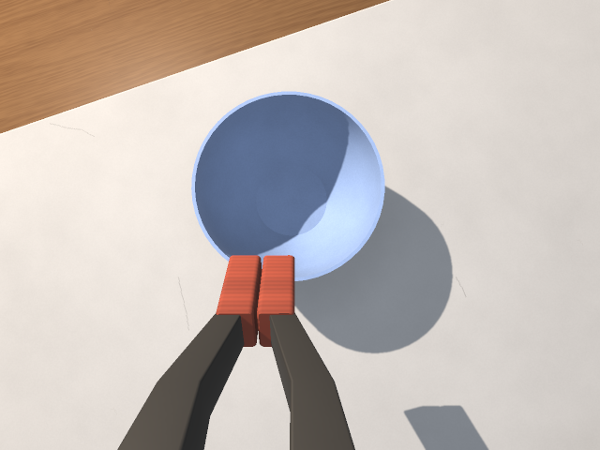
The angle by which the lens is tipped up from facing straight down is 6 deg.
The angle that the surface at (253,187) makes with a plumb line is 47 deg.
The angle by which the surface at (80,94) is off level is 0 deg.
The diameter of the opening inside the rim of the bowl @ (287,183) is 78 millimeters.
